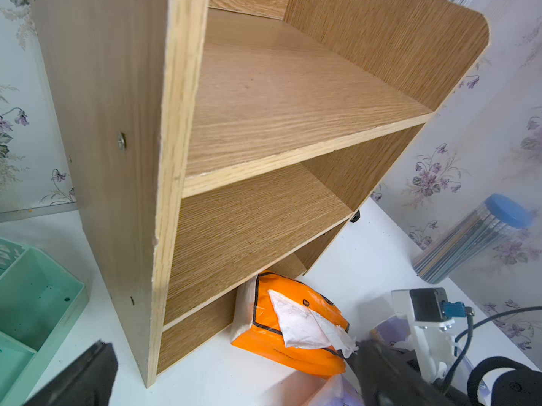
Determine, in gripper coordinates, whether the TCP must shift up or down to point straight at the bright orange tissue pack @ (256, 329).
down
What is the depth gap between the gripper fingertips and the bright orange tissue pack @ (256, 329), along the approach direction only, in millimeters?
169 mm
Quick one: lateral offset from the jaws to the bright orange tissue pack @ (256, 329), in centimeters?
2.4 cm right
